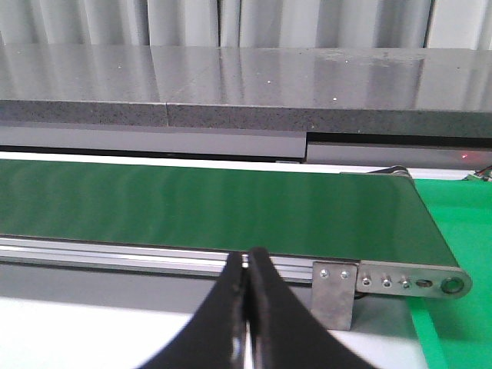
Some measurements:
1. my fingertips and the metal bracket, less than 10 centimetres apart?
no
